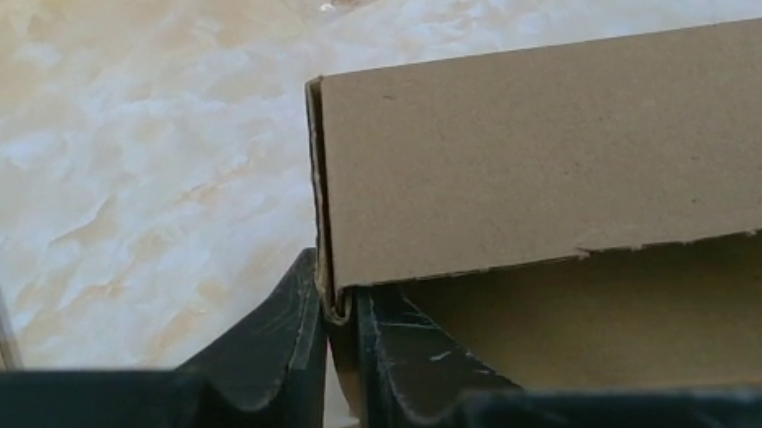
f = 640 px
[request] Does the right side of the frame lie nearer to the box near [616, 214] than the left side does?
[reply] Yes
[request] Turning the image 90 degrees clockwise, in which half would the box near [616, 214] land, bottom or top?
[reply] Bottom
